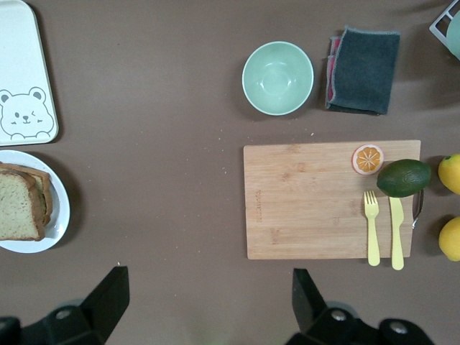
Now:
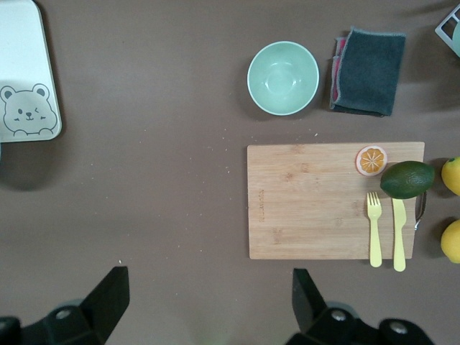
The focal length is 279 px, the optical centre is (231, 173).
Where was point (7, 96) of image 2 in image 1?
[4, 100]
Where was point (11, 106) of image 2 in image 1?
[7, 109]
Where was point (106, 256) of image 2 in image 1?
[104, 259]
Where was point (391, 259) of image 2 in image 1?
[389, 257]
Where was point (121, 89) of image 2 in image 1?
[117, 91]
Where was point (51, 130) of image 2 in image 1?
[48, 133]
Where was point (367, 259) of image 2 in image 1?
[365, 258]
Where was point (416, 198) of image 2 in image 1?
[413, 196]
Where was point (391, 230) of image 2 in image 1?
[389, 228]
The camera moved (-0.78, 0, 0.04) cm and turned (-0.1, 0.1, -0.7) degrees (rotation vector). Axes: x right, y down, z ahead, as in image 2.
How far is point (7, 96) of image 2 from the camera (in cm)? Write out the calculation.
In image 1: (4, 100)
Lens distortion: small
Without the rotation = (4, 100) rotated by (0.1, -0.1, 0.7) degrees = (4, 97)
Disparity in x = 4 - 7 = -3 px, too small to triangulate
Depth ≈ 56.1 cm
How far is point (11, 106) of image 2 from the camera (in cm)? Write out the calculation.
In image 1: (7, 109)
Lens distortion: small
Without the rotation = (7, 109) rotated by (0.1, -0.1, 0.7) degrees = (7, 106)
Disparity in x = 7 - 11 = -4 px, too small to triangulate
Depth ≈ 56.4 cm
